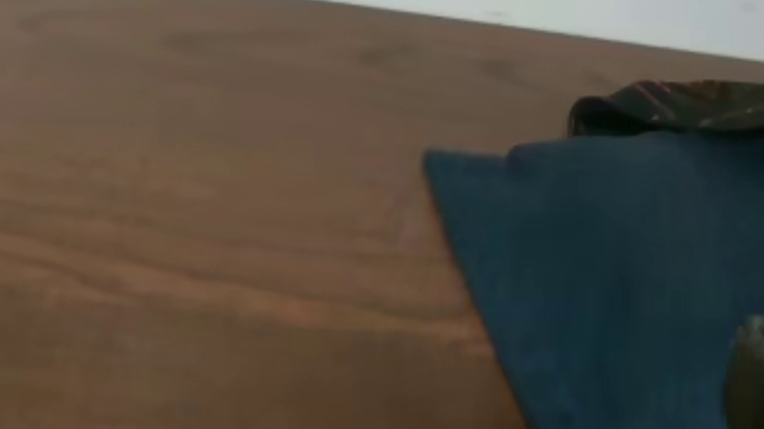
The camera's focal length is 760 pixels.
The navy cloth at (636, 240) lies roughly 0.32 metres from the fingertips.
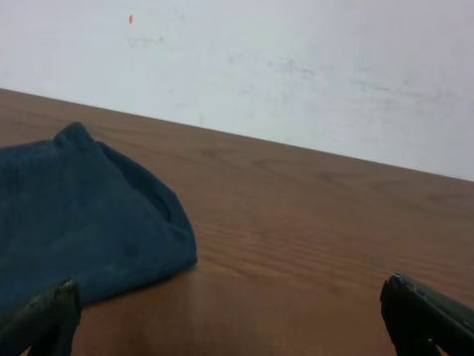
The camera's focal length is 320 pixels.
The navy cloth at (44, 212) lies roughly 0.28 metres from the fingertips.
